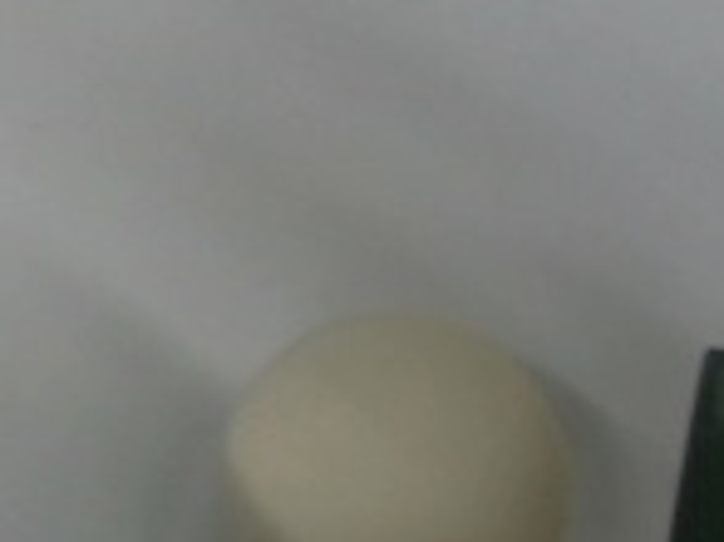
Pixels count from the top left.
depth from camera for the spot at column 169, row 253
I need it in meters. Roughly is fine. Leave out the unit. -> 0.16
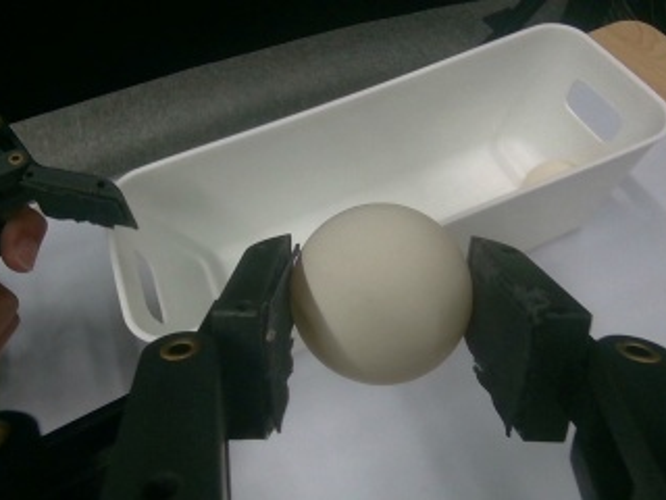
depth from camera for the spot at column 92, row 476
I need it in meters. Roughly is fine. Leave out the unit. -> 0.06
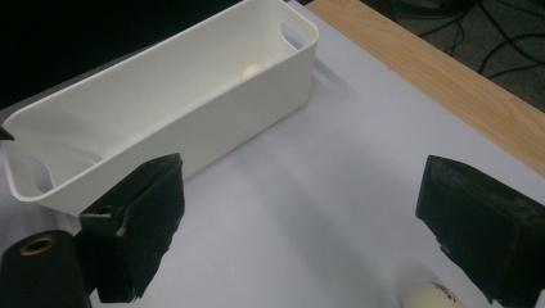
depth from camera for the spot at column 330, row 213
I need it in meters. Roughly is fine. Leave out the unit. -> 0.27
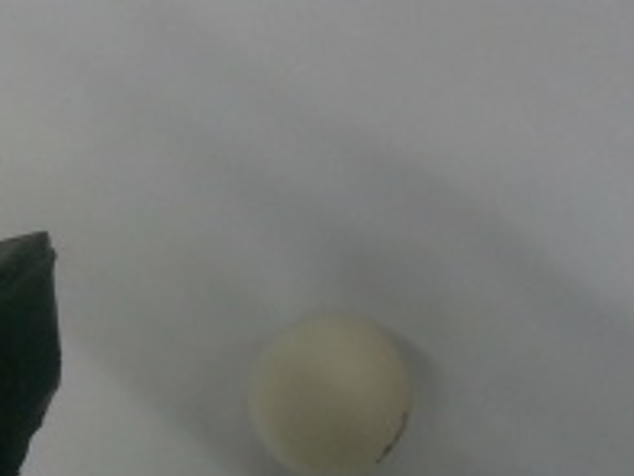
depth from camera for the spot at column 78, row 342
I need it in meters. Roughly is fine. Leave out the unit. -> 0.19
